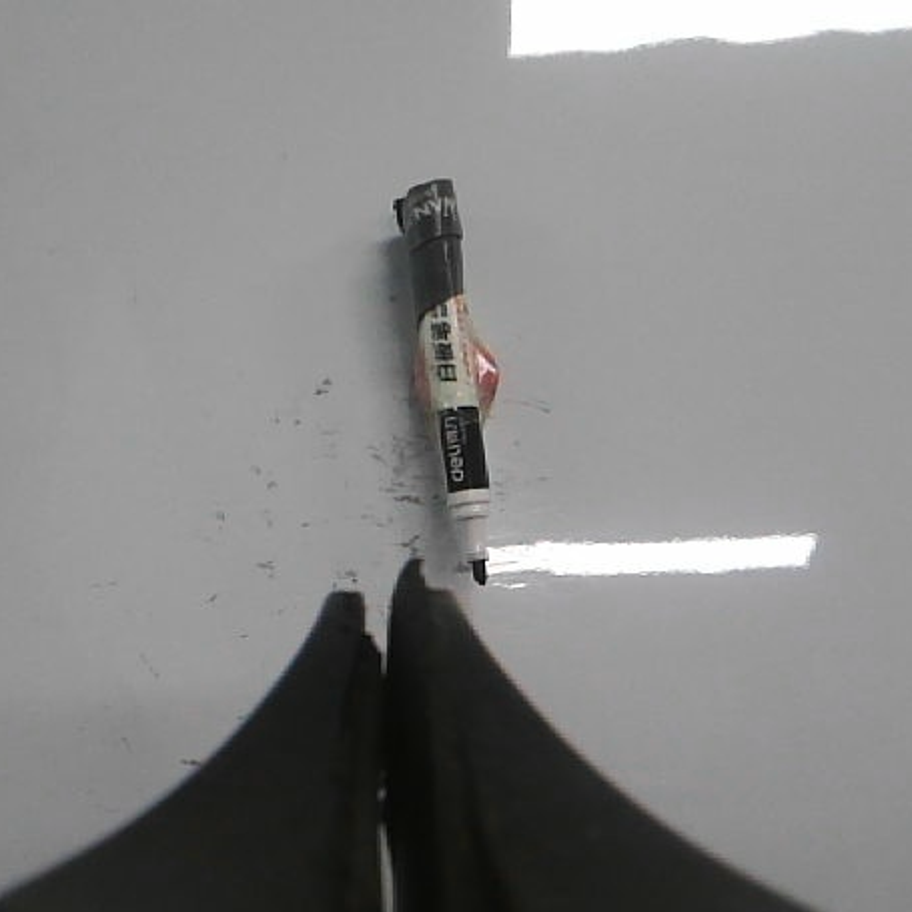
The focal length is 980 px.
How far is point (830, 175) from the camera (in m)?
0.37
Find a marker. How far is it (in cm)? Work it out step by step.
Location: (462, 375)
Edge pixels: (414, 187), (488, 509)
Apparent span = √((488 − 414)² + (509 − 187)²) = 330 px
Actual span ≈ 11.3 cm
Distance from the camera = focal length × actual span / apparent span = 980 × 11.3 / 330 = 33.6 cm
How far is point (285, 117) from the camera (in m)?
0.37
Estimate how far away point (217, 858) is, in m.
0.06
